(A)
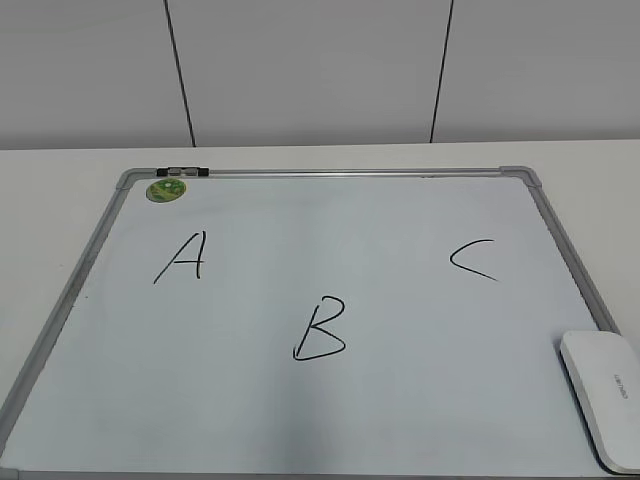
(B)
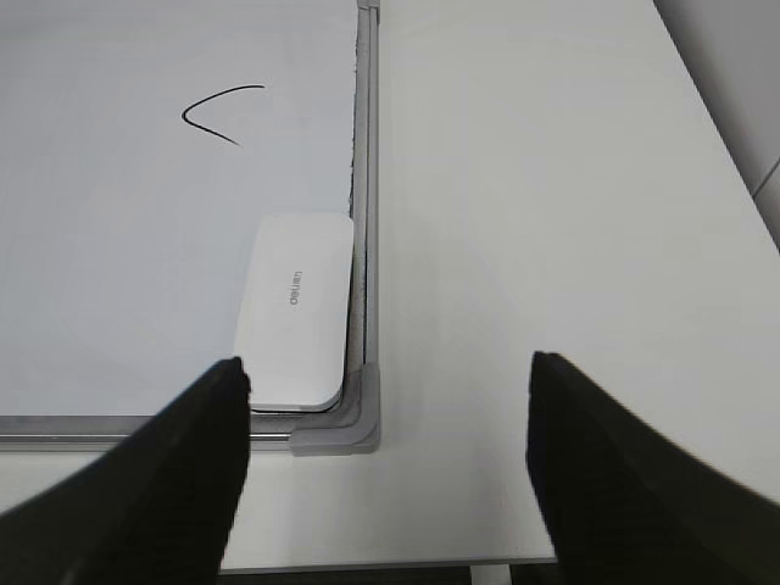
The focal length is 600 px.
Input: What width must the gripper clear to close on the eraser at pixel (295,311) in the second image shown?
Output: About 62 millimetres across.
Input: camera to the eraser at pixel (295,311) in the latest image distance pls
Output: It's about 352 millimetres away.
